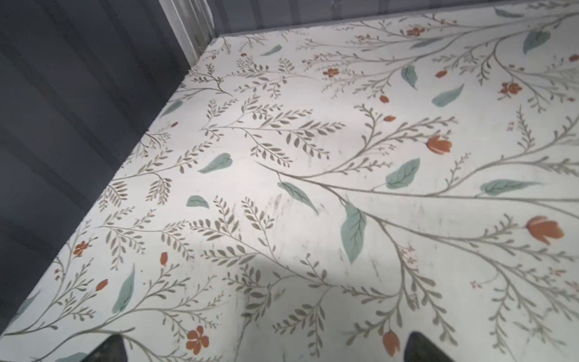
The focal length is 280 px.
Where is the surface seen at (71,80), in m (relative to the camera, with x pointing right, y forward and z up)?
(-0.230, 0.277, 0.099)

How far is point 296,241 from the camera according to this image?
0.19 meters

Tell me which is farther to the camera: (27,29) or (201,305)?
(27,29)

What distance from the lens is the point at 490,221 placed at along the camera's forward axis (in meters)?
0.17

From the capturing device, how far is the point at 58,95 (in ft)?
0.87

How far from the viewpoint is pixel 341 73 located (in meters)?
0.28

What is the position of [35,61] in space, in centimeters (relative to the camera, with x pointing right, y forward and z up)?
(-24.1, 24.6, 10.6)

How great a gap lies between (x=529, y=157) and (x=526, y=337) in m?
0.10

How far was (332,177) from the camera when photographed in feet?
0.69

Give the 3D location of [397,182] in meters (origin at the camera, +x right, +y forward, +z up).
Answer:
(0.072, 0.198, -0.001)

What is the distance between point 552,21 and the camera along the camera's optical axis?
0.26m

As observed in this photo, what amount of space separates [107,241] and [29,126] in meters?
0.14

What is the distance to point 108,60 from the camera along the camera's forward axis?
315mm

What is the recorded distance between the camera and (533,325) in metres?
0.14

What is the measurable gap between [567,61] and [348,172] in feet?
0.59

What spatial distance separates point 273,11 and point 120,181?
0.29 meters

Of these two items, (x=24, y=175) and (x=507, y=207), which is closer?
(x=507, y=207)

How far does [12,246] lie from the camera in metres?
0.23

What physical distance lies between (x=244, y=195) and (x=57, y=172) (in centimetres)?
21.0

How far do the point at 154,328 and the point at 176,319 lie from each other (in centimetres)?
1.5

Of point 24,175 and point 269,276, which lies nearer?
point 269,276

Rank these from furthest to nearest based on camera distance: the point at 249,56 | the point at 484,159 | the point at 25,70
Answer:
the point at 249,56 → the point at 25,70 → the point at 484,159

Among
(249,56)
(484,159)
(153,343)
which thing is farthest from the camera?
(249,56)
